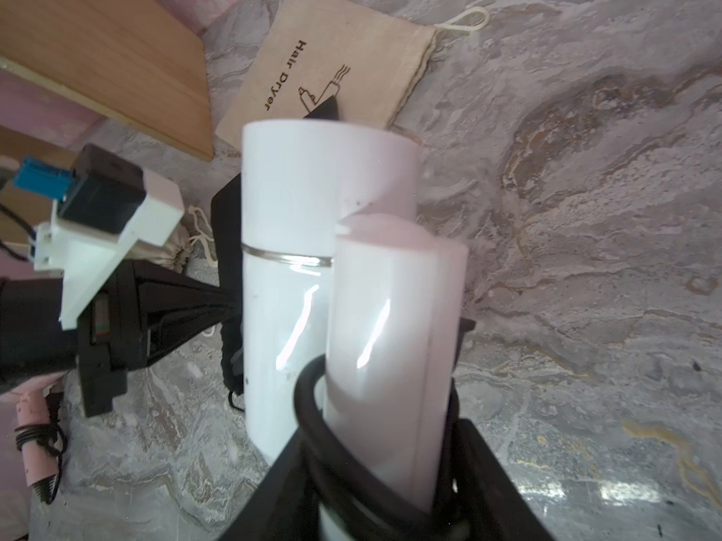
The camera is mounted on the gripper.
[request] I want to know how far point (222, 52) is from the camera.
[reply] 46.3cm
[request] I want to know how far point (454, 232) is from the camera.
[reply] 25.9cm
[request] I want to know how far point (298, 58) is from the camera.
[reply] 37.8cm
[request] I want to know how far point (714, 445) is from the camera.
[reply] 16.7cm
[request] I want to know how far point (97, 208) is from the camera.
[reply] 16.4cm
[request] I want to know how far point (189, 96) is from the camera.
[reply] 43.4cm
